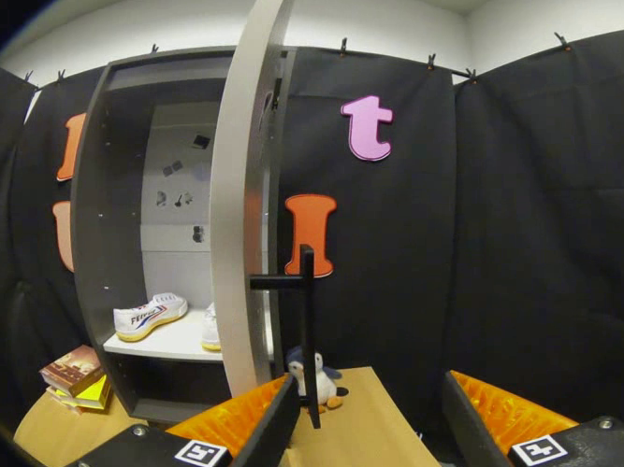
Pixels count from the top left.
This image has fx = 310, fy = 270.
(1) how far away is the surface at column 517, row 89 from the camera in this shot
Solution: 76.1 centimetres.
(2) By what amount is the surface at column 193, row 132 deeper than the surface at column 401, row 453?
Solution: 25.1 centimetres.
(3) Of the wooden table seen at column 357, row 456 and the surface at column 134, row 204, which is a longer way from the camera?
Solution: The surface at column 134, row 204.
(4) Please report the distance between the lens and the surface at column 491, row 259.
Solution: 92.5 centimetres.
(5) Determine whether the surface at column 413, row 400 or the surface at column 212, row 51 is closer to the camera.
Solution: The surface at column 212, row 51.
